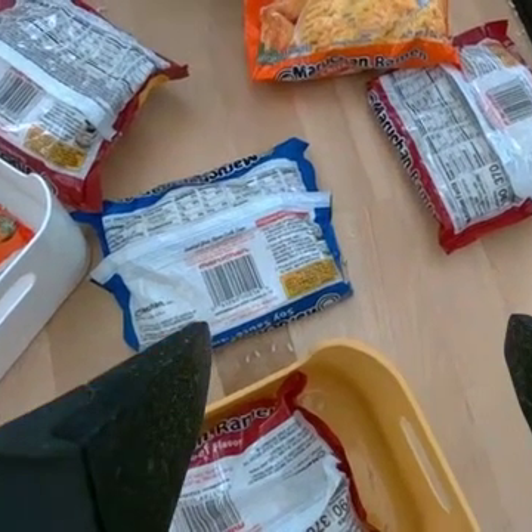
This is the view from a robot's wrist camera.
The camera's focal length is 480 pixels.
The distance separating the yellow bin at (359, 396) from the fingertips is 17.6 centimeters.
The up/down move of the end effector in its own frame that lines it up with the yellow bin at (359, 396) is 11.1 centimeters down.
